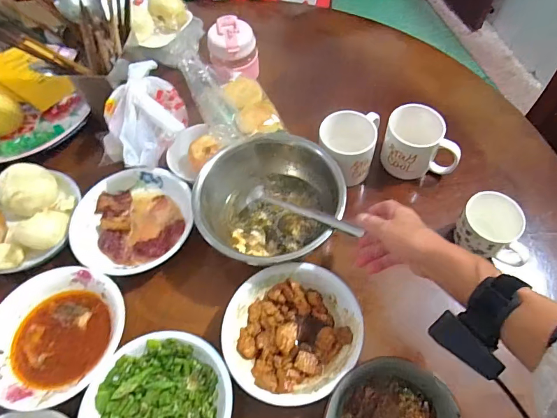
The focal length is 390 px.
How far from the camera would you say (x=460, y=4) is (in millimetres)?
2231

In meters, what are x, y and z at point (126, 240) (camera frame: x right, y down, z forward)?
(-0.231, 0.049, 0.632)

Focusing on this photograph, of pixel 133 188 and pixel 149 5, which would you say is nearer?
pixel 133 188

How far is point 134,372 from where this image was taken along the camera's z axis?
0.52 m

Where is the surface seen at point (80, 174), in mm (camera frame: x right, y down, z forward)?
(-356, -63, 752)

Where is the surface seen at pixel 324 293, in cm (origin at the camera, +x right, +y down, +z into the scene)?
(6.7, 12.0, 55.7)

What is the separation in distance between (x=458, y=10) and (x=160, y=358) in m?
2.52

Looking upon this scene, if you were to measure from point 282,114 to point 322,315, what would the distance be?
459 millimetres

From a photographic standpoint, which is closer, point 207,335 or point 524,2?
point 207,335

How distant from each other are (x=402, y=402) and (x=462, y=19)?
8.000ft

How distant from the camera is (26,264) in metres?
0.62

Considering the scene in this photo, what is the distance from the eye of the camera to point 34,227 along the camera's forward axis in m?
0.63

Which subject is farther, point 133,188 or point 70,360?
point 133,188

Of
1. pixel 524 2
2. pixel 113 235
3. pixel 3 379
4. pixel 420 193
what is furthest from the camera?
pixel 524 2

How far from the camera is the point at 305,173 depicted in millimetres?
651

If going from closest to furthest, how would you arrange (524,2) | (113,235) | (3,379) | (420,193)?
(3,379) < (113,235) < (420,193) < (524,2)

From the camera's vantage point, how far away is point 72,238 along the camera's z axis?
2.009 ft

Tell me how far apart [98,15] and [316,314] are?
574mm

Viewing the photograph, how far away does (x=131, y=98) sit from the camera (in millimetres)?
612

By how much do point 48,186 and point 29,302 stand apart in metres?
0.19

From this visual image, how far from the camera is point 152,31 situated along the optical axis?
30.80 inches

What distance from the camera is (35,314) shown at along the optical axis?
1.895 feet

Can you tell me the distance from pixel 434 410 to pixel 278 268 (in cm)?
27.2
